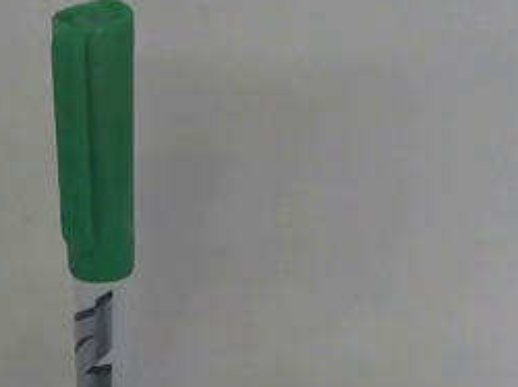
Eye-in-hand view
<question>To spot the green cap at [90, 34] near the end of an edge-to-edge sweep of the photo, should the sweep begin at the right or left edge?</question>
<answer>Right</answer>
<question>If the arm reached for the image centre instead of the green cap at [90, 34], which way would it need to shift to reach the green cap at [90, 34], right or left?</question>
<answer>Left</answer>
